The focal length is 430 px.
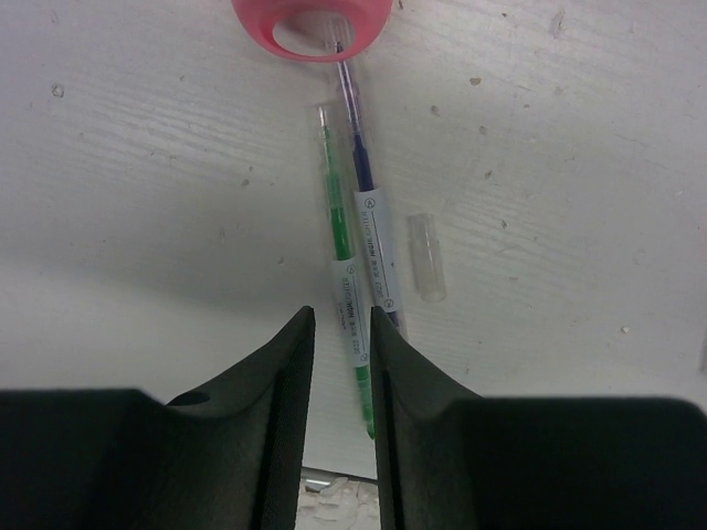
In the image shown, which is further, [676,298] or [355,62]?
[676,298]

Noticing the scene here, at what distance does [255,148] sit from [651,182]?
0.142m

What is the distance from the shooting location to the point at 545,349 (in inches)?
7.27

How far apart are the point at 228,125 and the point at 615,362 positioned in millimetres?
186

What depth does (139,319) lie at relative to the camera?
17.3cm

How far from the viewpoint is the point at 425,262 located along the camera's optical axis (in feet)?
0.545

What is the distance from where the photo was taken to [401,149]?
5.83 inches

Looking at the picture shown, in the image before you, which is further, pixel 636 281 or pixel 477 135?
pixel 636 281

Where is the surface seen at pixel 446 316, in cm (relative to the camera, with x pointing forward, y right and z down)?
(17.6, 3.5, 2.0)

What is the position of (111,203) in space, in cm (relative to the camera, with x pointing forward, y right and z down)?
(15.3, -8.9, -2.3)

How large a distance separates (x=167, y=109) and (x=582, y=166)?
0.144 metres

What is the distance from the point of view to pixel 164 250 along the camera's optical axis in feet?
0.529

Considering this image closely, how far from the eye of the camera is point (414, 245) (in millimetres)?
163

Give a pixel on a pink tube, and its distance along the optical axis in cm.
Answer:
(312,28), 13.0 cm

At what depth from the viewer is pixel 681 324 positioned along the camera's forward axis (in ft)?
0.593

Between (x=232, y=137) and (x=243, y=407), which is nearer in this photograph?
(x=243, y=407)

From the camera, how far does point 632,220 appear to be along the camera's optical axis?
0.528ft

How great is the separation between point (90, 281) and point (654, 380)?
0.245 metres
